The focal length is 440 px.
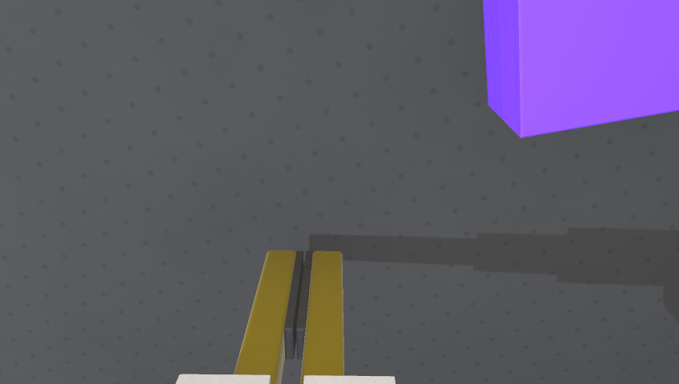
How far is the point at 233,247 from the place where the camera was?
0.527ft

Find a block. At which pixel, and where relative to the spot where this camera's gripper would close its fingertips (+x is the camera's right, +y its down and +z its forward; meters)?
(580, 62), offset (0.066, -0.054, -0.052)

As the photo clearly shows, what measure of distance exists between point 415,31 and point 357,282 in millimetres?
92

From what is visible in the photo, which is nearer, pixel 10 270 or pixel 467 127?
pixel 467 127

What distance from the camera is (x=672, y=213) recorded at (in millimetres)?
149

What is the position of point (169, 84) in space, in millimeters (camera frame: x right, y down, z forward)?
(-52, -33, 134)

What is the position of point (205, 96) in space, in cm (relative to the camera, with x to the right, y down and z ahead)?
(-4.2, -3.0, 13.5)

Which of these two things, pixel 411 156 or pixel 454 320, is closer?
pixel 411 156

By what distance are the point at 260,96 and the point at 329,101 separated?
0.021m

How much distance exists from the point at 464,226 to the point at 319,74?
0.073 m

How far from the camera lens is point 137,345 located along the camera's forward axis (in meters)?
0.185

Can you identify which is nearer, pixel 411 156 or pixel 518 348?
pixel 411 156

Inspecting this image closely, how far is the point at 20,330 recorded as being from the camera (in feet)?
0.601

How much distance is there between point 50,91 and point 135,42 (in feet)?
0.111

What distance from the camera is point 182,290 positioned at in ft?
0.560

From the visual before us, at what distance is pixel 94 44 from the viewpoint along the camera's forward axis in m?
0.129

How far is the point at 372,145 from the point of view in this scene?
0.141 meters

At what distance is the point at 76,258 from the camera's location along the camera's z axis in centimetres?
16.5
